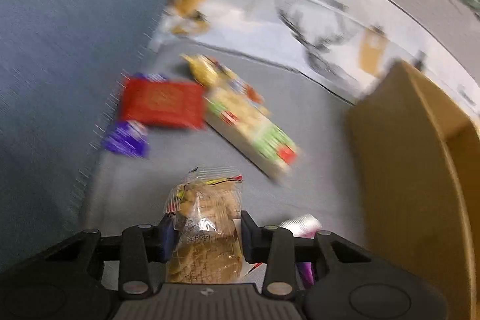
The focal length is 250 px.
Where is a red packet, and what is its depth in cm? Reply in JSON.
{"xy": [176, 105], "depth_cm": 22.1}
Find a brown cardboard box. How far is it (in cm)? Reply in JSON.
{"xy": [416, 145], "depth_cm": 18.9}
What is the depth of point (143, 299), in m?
0.055
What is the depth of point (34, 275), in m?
0.055
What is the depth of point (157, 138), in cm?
23.8
